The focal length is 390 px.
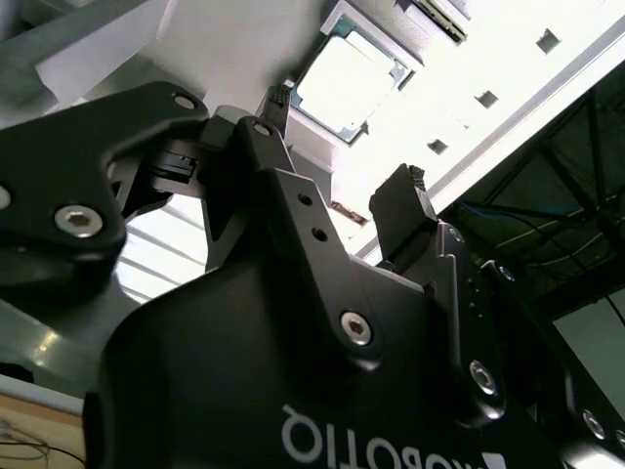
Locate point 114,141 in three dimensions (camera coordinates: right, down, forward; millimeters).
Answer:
(-42, -20, 82)

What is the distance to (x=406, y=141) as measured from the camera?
0.254m

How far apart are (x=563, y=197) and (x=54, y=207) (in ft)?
4.790

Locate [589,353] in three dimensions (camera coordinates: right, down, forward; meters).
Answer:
(0.782, 0.336, 1.072)

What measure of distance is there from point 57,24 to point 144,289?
287 mm

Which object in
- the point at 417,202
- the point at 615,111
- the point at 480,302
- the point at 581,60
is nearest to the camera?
the point at 480,302

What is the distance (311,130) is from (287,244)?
6.92 inches

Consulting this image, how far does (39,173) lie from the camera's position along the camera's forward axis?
0.219 ft

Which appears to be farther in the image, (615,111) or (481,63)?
(615,111)

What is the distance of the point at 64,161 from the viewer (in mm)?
71

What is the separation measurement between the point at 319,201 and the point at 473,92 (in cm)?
18.2

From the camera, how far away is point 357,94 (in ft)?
0.705

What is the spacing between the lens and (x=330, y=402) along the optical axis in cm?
6.5

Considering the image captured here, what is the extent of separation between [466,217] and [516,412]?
133.0 centimetres

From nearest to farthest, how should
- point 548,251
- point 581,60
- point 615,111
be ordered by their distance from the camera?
point 581,60, point 615,111, point 548,251

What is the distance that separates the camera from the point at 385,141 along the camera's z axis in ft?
0.833

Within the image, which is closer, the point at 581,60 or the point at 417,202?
the point at 417,202

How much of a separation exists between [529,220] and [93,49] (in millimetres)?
1442

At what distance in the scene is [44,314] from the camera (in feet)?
0.199

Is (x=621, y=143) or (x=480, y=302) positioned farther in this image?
(x=621, y=143)

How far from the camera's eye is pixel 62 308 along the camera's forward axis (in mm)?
63

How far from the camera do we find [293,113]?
22.4 cm

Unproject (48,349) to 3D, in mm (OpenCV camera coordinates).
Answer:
(-42, 18, 61)
